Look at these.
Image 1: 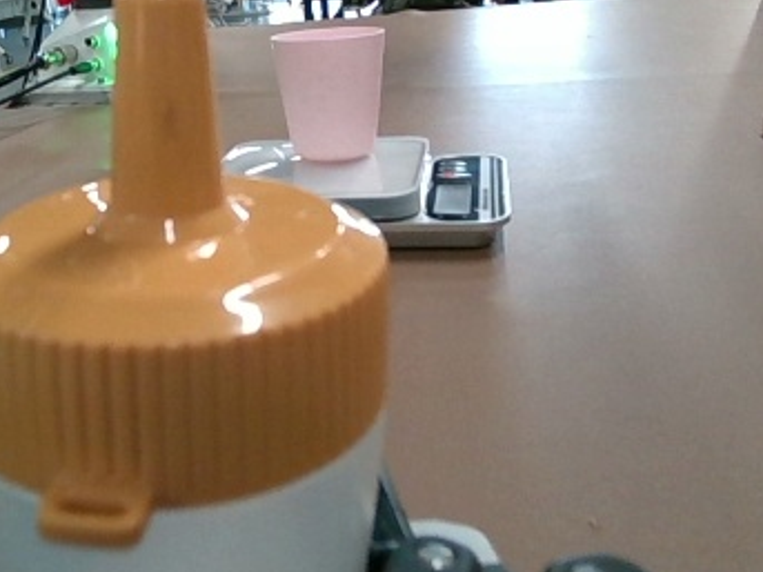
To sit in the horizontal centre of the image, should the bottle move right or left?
Right
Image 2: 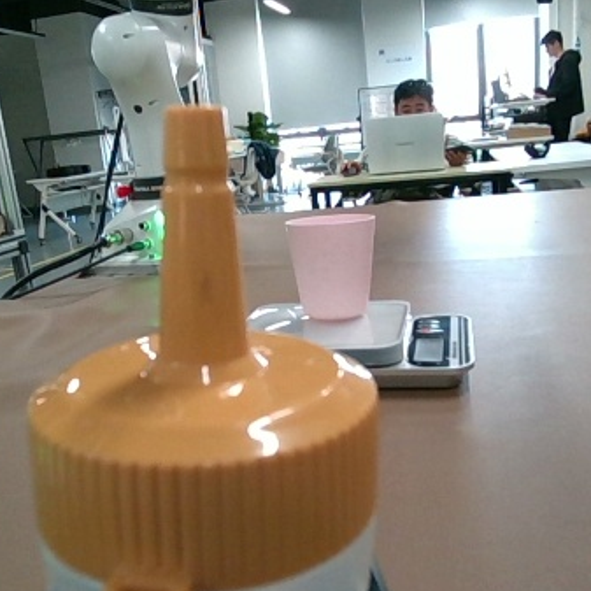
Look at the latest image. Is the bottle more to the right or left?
Left
